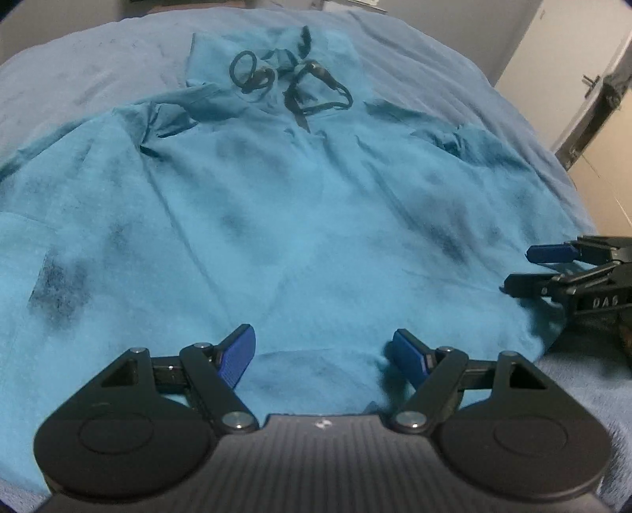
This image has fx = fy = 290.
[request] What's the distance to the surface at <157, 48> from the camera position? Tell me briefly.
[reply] The estimated depth of the surface at <157, 48> from the camera is 0.397 m.
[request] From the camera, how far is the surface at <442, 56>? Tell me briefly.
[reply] The camera sees the surface at <442, 56> at a depth of 0.648 m.
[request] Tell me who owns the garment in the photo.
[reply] Can't tell from the photo.
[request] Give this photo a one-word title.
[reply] Laundry
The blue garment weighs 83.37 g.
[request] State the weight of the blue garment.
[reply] The blue garment weighs 83.37 g.
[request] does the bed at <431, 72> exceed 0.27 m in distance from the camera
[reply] Yes.
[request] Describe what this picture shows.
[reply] A light blue garment with dark smudges and dark ties at its neck lies spread on a grey-blue covered surface, with black gripper jaws at the bottom and another black gripper at the right.
